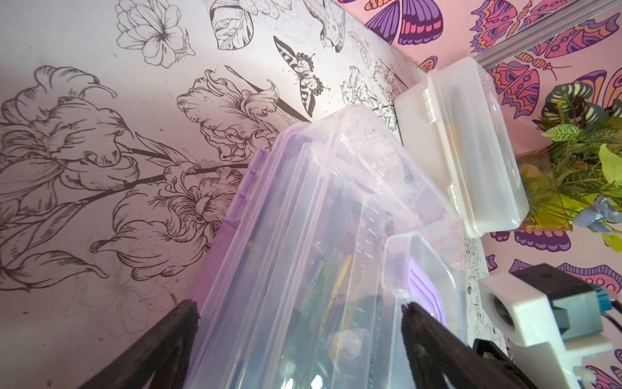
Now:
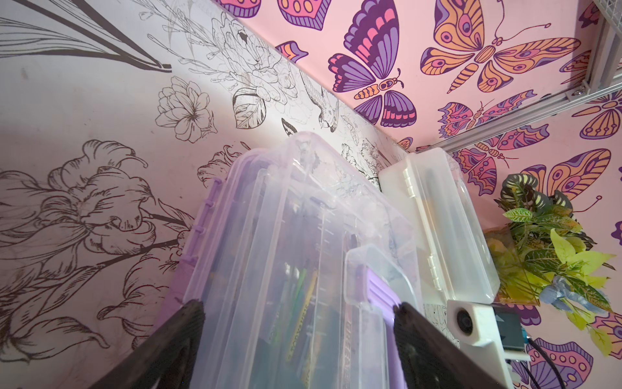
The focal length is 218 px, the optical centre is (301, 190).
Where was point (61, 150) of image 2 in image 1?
[9, 79]
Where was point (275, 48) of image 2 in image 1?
out of view
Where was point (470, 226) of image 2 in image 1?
[501, 151]
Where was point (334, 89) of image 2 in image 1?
[341, 1]
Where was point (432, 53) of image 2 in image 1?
out of view
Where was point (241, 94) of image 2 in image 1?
[220, 6]
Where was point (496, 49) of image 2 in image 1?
out of view
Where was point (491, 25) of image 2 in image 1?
out of view
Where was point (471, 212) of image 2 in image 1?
[502, 133]
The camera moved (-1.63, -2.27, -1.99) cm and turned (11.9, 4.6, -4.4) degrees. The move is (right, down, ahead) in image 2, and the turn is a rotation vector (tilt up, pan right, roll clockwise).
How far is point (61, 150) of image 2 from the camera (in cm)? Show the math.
Match in image 1: (9, 79)
Lens distortion: small
Corrected for the turn = (9, 79) rotated by (-11.9, -4.6, 4.4) degrees = (-5, 100)
Shift in x = -5 − 61 = -66 px
Pixels from centre = -5 − 301 = -306 px
Depth = (focal length × move right − pixels from centre × move ahead) ÷ shift = (218 × (-1.63) − (-306) × (-1.99)) ÷ (-66) = (-355.34 − 608.94) ÷ (-66) = -964.28 ÷ (-66) = 14.6 cm
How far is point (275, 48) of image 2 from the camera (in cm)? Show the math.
Match in image 1: out of view, so can't triangulate
Depth by eye ≈ 34.7 cm
